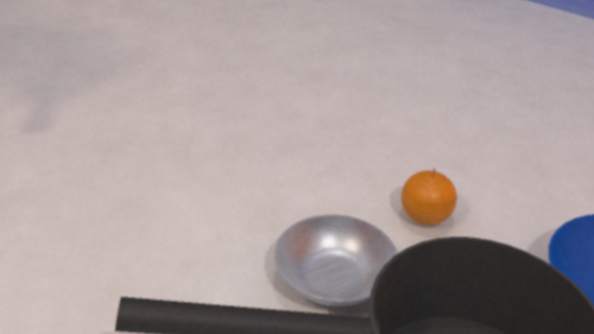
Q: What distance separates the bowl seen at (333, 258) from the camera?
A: 607 mm.
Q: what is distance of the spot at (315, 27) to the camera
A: 1098 mm.
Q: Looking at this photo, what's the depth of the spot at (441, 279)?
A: 523 mm.
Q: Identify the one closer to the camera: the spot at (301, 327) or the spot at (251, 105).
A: The spot at (301, 327).
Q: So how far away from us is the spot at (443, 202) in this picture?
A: 626 mm.
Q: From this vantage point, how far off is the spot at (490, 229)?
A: 656 mm.
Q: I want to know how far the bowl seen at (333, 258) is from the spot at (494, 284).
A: 161 mm.
